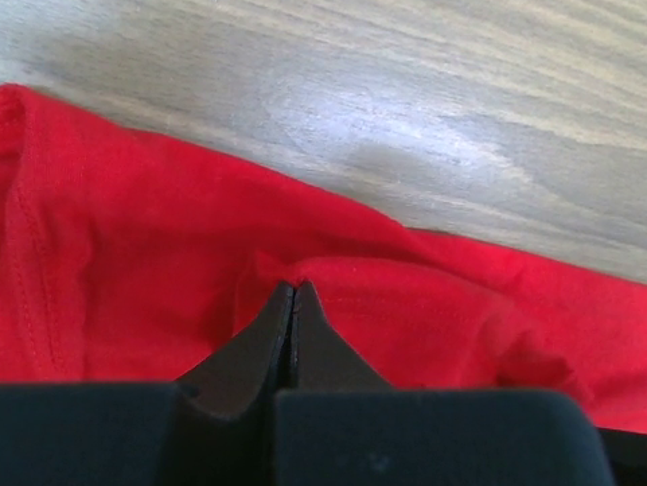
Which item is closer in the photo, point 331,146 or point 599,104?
point 331,146

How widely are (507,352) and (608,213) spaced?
0.078m

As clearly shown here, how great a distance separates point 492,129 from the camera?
0.673 feet

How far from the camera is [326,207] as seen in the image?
18.5 centimetres

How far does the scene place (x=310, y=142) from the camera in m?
0.180

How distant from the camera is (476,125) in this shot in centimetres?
20.2

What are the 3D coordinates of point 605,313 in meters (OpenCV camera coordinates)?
(0.136, 0.034, 0.255)

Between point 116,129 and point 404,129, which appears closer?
point 116,129

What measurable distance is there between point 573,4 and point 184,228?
17.1 centimetres

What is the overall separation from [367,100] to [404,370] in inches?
4.19

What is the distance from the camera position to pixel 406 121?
19.1cm

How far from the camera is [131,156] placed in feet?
0.511

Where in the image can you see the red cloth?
[327, 287]

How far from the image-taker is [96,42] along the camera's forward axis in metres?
0.149

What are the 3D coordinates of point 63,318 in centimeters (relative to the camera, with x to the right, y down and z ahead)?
(-8.1, 2.4, 16.4)

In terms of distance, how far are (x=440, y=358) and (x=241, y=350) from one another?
143 mm

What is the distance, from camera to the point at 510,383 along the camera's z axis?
0.242 metres

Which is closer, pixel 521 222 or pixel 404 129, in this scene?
pixel 404 129
